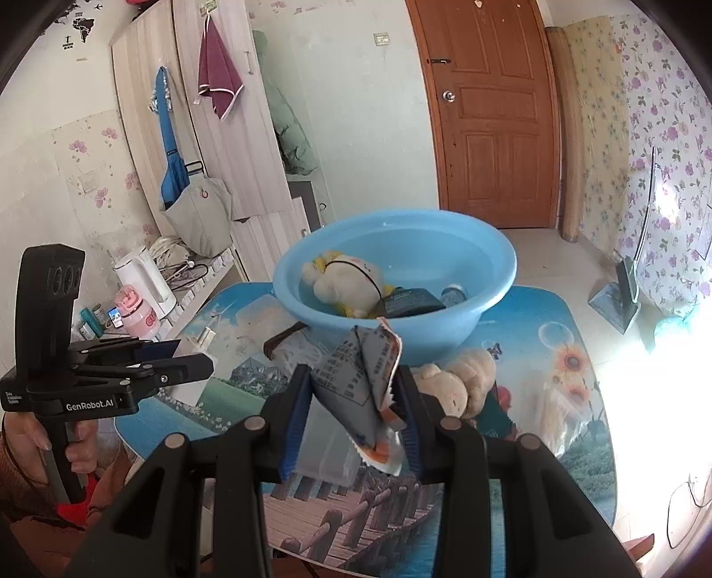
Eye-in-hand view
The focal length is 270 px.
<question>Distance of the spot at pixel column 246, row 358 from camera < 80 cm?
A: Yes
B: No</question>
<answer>A</answer>
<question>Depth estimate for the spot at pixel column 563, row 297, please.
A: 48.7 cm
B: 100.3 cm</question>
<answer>B</answer>
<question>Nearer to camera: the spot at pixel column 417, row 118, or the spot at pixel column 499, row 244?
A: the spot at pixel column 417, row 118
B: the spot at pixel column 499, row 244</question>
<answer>B</answer>
